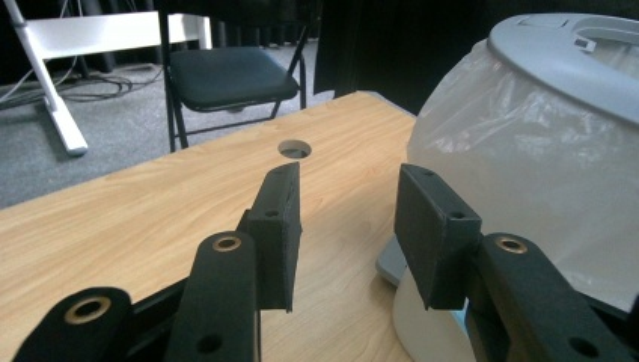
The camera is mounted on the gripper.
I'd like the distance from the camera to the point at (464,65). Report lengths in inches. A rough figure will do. Estimated at 7 in.
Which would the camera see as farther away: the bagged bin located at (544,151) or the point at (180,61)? The point at (180,61) is more distant.
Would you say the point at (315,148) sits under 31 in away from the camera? Yep.
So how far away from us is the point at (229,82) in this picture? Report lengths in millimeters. Somewhere near 993 mm.
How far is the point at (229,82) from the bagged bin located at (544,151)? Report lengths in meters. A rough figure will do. I get 0.98 m.
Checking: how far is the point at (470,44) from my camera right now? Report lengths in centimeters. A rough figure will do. It's about 122 cm away.
